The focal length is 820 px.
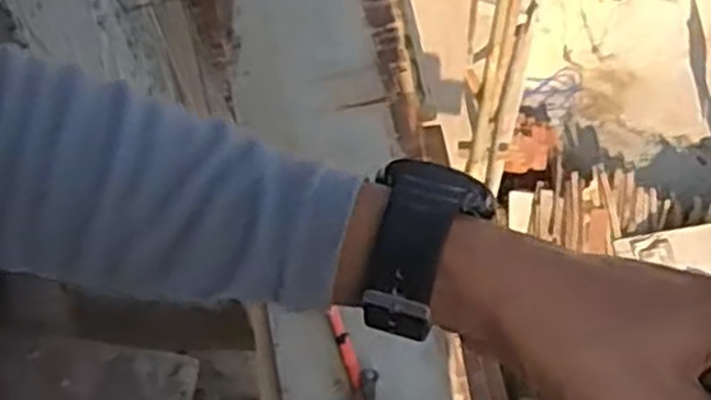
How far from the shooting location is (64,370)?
1.417 m

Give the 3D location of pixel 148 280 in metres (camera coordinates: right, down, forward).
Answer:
(-0.077, 0.030, 0.307)

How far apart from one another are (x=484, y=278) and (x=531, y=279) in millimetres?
17

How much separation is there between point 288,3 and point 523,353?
1.465 meters

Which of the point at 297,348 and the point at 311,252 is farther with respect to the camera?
the point at 297,348

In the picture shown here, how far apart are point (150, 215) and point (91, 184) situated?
2.3 cm

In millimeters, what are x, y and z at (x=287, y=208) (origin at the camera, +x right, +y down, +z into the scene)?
(-24, 3, 288)

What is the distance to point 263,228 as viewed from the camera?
291 millimetres

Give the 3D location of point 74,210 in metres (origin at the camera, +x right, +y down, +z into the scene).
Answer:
(-0.100, 0.004, 0.294)

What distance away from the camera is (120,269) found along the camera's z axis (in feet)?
1.001

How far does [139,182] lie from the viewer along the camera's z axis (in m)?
0.291

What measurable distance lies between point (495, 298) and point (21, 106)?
176 millimetres

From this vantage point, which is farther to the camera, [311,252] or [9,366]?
[9,366]

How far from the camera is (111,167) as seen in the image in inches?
11.42

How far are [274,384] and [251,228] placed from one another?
113.7cm

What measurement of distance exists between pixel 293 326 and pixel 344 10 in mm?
642

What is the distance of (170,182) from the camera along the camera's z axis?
29.1 cm

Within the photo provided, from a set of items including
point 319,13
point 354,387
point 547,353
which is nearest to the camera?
point 547,353

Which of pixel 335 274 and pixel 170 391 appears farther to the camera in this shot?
pixel 170 391

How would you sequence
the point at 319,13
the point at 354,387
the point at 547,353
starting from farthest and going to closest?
the point at 319,13, the point at 354,387, the point at 547,353

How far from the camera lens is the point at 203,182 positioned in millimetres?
289

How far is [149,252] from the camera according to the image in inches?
11.78

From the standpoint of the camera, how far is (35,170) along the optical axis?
28.9 cm
